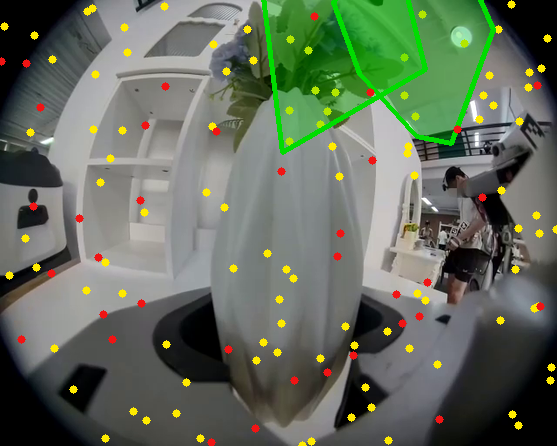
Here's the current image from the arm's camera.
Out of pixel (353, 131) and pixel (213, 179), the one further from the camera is pixel (353, 131).
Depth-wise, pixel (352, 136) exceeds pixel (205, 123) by 2.7 in.
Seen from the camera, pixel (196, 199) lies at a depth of 18.1 in.
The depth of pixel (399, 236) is 39.5 in.
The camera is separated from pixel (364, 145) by 17.9 in.
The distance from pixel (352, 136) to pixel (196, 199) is 26.0 in.
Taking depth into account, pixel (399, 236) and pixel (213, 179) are 60.1 in apart.
